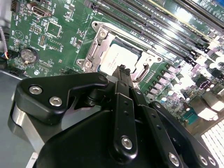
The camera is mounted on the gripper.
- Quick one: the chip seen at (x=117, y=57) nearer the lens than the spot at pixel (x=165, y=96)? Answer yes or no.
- yes
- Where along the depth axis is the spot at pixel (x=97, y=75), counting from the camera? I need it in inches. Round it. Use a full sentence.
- The spot at pixel (x=97, y=75) appears at a camera distance of 4 in.
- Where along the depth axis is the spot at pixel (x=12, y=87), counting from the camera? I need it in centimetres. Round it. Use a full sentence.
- The spot at pixel (x=12, y=87) appears at a camera distance of 19 cm.
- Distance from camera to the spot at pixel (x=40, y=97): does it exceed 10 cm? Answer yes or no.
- no
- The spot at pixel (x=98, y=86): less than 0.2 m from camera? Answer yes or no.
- yes
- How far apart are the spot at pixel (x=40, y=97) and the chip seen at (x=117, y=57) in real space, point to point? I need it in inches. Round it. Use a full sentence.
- The vector from the spot at pixel (x=40, y=97) to the chip seen at (x=117, y=57) has a length of 5 in.
